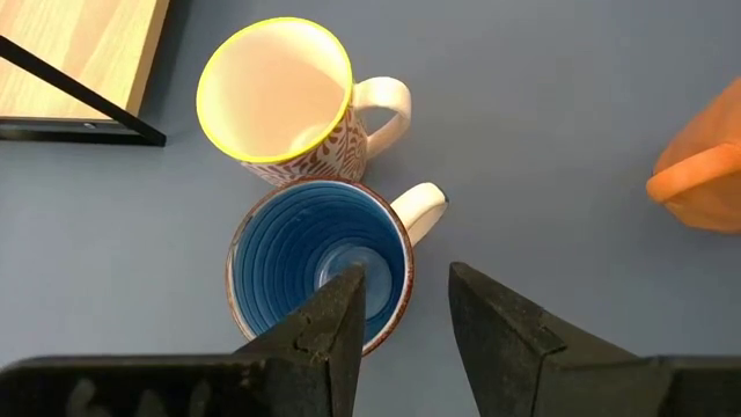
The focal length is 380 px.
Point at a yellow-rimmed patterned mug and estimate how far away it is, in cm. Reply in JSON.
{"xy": [281, 99], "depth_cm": 23.6}
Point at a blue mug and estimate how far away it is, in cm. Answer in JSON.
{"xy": [322, 226], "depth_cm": 22.4}
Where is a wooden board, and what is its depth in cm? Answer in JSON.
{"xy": [94, 36], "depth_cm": 30.8}
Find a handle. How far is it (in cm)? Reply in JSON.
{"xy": [382, 92], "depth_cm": 19.8}
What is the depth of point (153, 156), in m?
0.326
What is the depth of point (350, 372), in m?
0.080
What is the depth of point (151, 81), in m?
0.346
